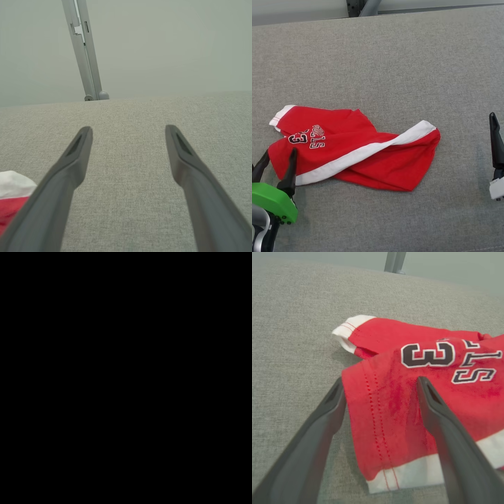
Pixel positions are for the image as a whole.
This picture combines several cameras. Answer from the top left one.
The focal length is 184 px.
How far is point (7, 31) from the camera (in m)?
0.62
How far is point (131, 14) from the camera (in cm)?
58.8
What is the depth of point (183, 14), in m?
0.58
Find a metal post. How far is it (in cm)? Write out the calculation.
Location: (81, 46)
Opposite edges: (72, 43), (92, 39)
Size in pixels = sqrt((92 - 72)^2 + (43 - 39)^2) = 20 px
Actual size: about 7.2 cm
Depth = focal length * actual size / size in pixels = 184 * 7.2 / 20 = 66.2 cm
